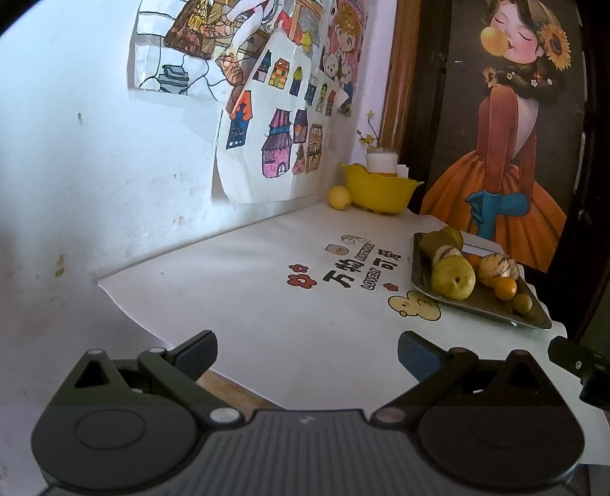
camera proximity the orange near (505,286) vs the yellow bowl: The orange.
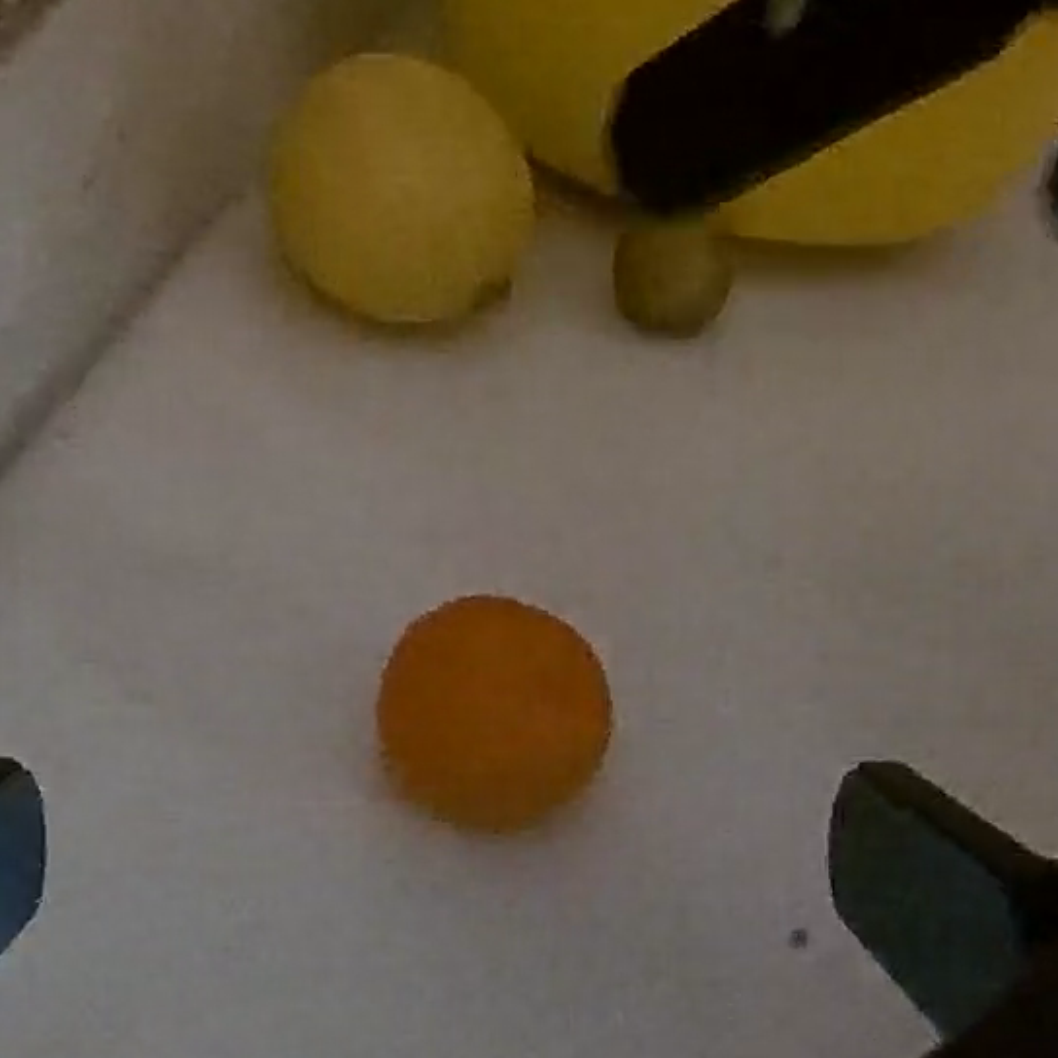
camera proximity the yellow fruit near (397,174) vs the orange near (494,693): The orange.
